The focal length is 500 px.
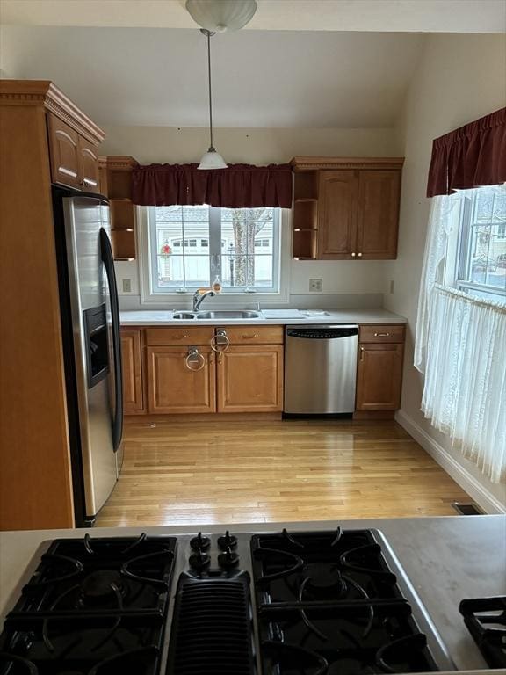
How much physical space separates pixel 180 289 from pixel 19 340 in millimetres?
2445

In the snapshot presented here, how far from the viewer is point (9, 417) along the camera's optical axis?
2430mm

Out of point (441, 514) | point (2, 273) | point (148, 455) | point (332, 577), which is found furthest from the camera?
point (148, 455)

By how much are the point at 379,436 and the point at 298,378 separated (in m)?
0.80

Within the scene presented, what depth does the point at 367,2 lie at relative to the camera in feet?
5.64

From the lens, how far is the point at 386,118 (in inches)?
174

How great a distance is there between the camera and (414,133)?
4.03 meters

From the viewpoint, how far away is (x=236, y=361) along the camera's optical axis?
13.7ft

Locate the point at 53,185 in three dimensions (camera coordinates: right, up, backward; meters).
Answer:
(-0.91, 0.69, -2.29)

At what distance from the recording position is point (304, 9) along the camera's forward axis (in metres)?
1.75

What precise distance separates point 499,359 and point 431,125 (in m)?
1.94

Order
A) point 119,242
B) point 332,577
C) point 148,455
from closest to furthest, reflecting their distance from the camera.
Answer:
point 332,577 → point 148,455 → point 119,242

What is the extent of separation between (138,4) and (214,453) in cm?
280

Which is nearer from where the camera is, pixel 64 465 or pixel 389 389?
pixel 64 465

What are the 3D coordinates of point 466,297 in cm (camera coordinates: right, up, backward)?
(127, 24, -302)

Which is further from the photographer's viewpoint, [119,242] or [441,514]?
[119,242]

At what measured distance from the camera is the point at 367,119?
4.43 meters

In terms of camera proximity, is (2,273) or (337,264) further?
(337,264)

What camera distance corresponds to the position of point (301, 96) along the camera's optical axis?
13.9 feet

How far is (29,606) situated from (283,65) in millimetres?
4125

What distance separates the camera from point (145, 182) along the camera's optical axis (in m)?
4.40

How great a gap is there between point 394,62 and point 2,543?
4.20 metres

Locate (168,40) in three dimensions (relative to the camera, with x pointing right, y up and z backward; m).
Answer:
(-0.63, 2.19, -3.73)
